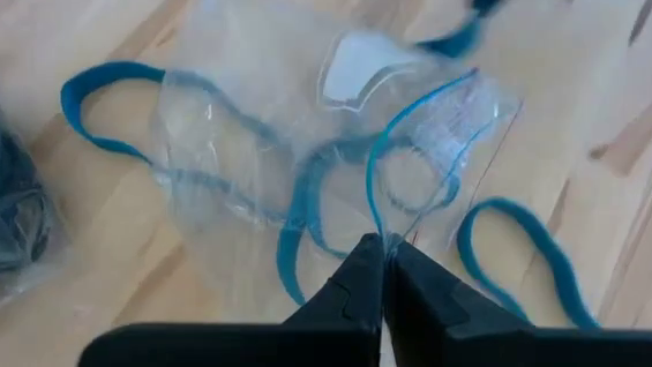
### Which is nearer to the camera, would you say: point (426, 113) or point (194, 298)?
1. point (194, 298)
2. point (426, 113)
1.

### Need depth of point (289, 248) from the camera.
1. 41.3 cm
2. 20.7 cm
2.

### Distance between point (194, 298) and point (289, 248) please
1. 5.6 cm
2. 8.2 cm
1.

